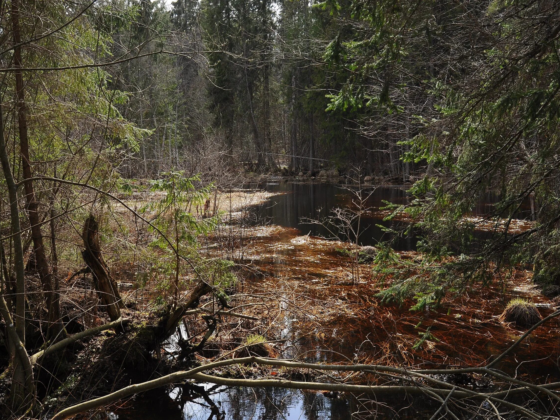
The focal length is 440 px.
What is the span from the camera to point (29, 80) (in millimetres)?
4605

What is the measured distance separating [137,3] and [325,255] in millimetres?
9273

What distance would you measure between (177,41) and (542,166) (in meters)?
4.13

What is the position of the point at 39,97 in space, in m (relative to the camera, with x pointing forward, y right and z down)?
(4.92, -2.63, -1.23)

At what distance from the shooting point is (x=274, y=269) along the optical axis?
10580 millimetres

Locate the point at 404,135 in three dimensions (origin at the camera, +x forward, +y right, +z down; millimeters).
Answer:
(21190, 6047, -3595)

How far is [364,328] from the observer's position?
289 inches

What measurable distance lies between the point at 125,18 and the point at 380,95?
286 centimetres

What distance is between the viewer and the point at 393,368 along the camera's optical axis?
378 cm

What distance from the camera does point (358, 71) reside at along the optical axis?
5.15 m

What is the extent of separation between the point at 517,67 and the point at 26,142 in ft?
16.6

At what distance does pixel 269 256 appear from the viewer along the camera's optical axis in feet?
38.9

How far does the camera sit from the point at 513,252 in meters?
4.78

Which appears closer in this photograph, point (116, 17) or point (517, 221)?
point (116, 17)

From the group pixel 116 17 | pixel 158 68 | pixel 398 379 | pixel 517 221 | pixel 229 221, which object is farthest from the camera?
pixel 158 68

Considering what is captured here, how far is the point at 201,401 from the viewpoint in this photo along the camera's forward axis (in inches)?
220

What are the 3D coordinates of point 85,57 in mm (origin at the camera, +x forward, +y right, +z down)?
(5316, -2305, -1811)

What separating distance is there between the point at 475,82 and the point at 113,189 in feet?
15.1

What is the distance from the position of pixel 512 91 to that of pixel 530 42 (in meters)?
0.66

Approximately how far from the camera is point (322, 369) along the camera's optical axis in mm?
4208

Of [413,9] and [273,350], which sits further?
[273,350]

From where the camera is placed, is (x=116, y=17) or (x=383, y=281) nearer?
(x=116, y=17)

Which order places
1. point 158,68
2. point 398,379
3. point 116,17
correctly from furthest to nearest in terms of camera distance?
point 158,68 > point 116,17 > point 398,379
